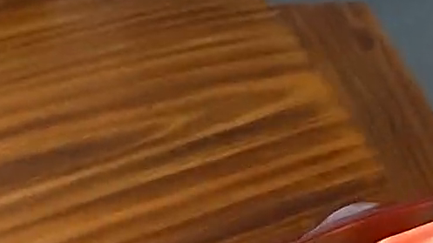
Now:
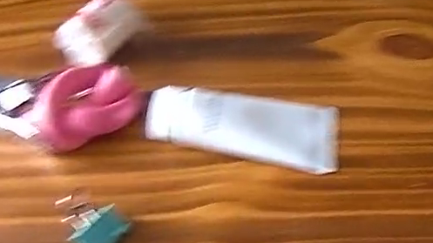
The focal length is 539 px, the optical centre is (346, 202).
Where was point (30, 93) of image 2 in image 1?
out of view
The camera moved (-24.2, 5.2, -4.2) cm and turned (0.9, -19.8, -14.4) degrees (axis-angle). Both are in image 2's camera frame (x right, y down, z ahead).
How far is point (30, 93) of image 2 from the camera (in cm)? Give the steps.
In image 1: out of view, so can't triangulate
Depth ≈ 27.8 cm
